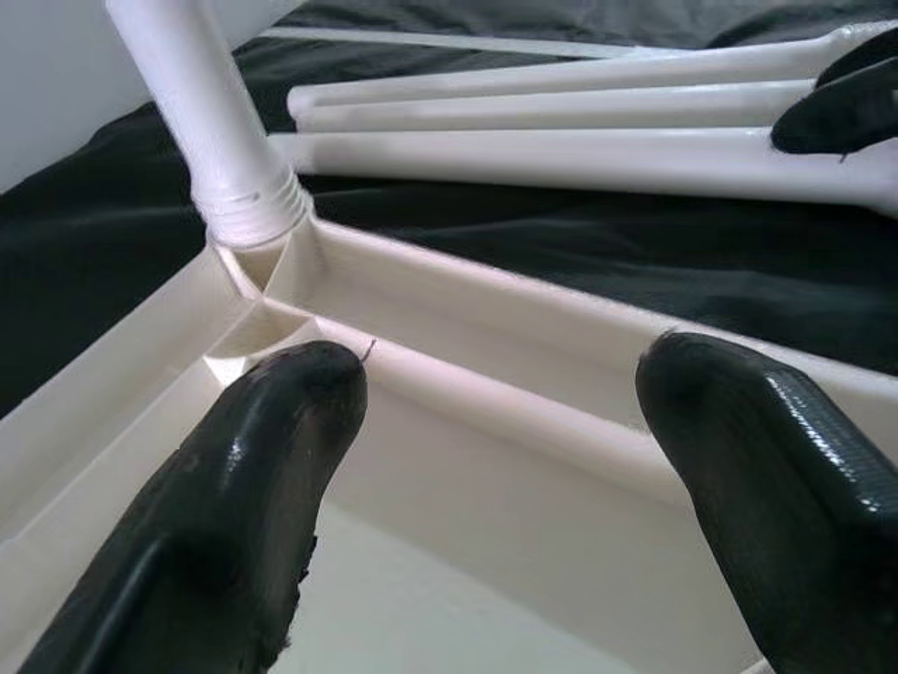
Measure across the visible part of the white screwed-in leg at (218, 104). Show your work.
True size ≈ 3.8 cm
Endpoints: (170, 130), (246, 90)
Size in pixels = sqrt((246 - 170)^2 + (130 - 90)^2) = 86 px
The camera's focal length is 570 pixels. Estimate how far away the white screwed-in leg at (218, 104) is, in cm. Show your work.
Depth = focal length * true size / size in pixels = 570 * 3.8 / 86 = 25.2 cm
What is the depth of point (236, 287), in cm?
29.7
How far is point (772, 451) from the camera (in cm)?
6.7
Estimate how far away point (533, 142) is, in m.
0.343
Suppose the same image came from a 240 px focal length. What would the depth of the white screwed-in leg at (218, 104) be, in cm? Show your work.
Depth = focal length * true size / size in pixels = 240 * 3.8 / 86 = 10.6 cm
